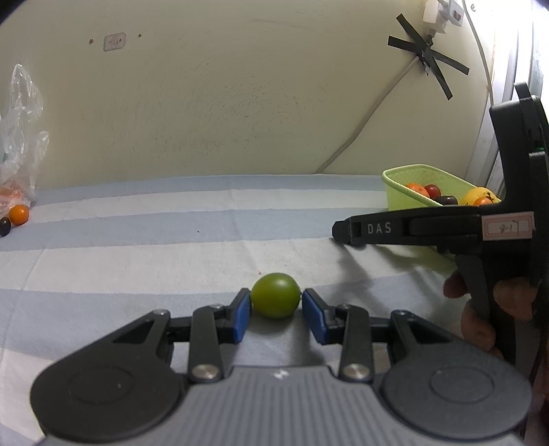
Between point (270, 298) and point (334, 29), the one that comes first in depth is point (270, 298).
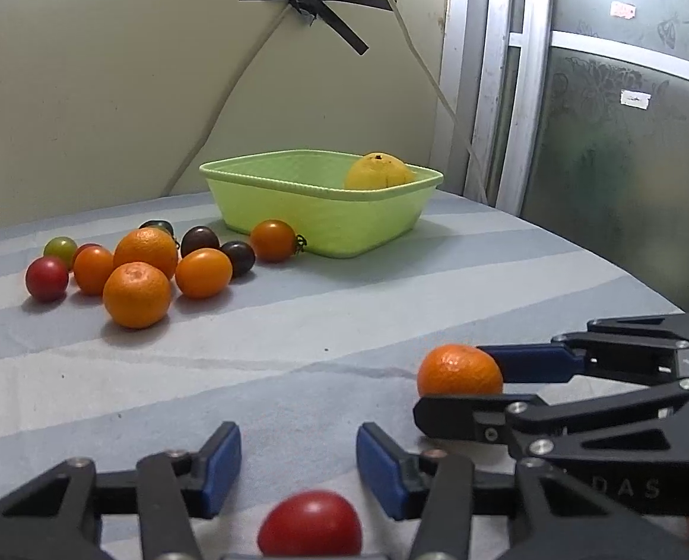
Between point (197, 240) and point (666, 357), the one that comes first in depth is point (666, 357).
